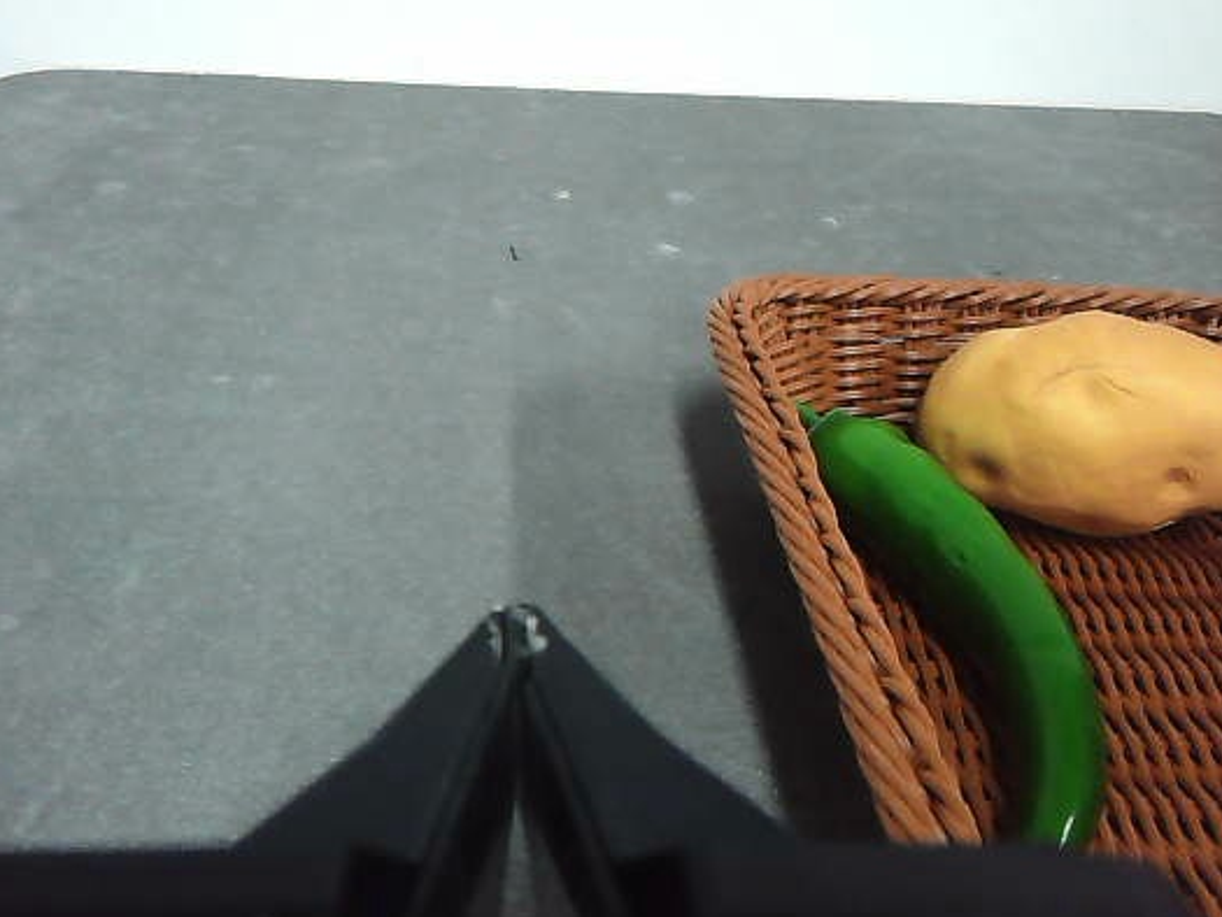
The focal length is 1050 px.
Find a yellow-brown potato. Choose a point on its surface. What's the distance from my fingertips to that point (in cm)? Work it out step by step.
Where the fingertips would meet: pixel (515, 643), depth ≈ 13.3 cm
Yellow-brown potato: pixel (1090, 422), depth ≈ 29.5 cm
Ahead = object depth - fingertip depth = 29.5 - 13.3 = 16.2 cm
Right of the fingertips ≈ 15.9 cm
Down from the fingertips ≈ -2.9 cm
Total distance = √(ahead² + right² + down²) = √(16.2² + 15.9² + (-2.9)²) = 22.9 cm
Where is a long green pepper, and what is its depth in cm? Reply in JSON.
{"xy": [988, 603], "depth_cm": 26.5}
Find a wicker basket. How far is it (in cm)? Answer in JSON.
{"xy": [857, 345], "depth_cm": 36.2}
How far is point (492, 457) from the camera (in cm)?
37.0
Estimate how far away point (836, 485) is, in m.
0.312
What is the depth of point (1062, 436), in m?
0.298
